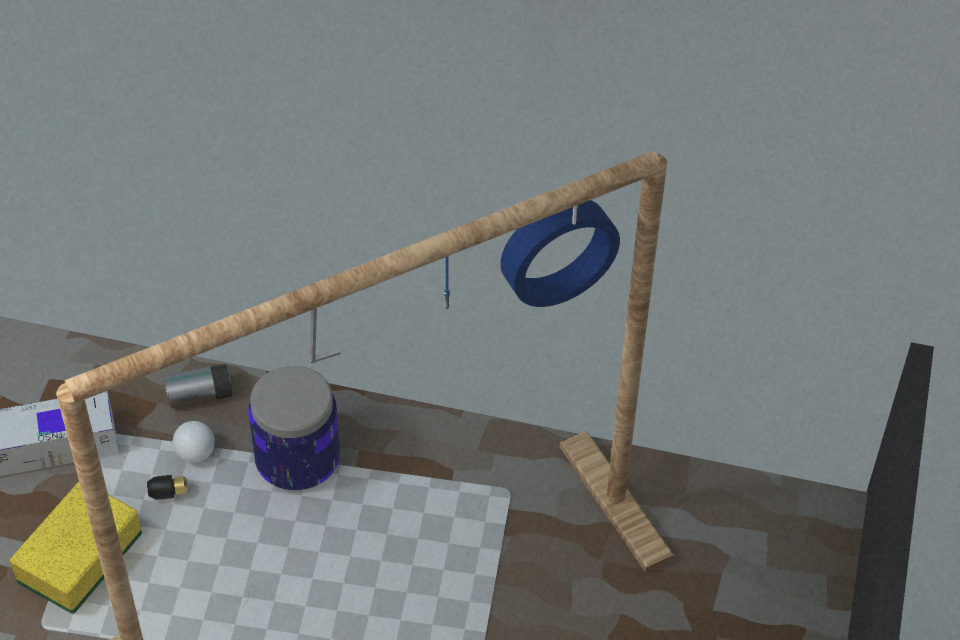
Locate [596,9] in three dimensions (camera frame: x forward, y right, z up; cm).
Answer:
(355.2, 21.4, 57.1)

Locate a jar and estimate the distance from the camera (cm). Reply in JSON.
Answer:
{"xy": [294, 428], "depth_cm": 176.5}

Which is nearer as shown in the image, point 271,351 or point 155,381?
point 155,381

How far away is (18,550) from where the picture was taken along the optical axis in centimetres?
174.9

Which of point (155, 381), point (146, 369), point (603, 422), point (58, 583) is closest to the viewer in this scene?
point (146, 369)

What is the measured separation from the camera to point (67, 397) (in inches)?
52.26

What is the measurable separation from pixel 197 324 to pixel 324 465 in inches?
50.84

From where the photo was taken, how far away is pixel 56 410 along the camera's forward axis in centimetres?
184.3

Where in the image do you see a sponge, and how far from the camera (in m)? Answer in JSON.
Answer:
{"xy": [69, 551], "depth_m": 1.749}

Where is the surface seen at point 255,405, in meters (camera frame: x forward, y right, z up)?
(1.780, -0.207, -0.079)

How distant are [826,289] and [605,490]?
54.73 inches

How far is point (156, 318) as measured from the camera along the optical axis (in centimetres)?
307.8

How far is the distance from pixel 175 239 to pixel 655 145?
32.90 inches

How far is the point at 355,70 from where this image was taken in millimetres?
3442

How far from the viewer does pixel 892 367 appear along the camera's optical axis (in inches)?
119.44

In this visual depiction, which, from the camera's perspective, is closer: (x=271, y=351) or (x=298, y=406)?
(x=298, y=406)

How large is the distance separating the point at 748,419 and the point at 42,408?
1398 millimetres

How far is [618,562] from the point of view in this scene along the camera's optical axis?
1796 mm

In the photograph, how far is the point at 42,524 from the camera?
1767 millimetres
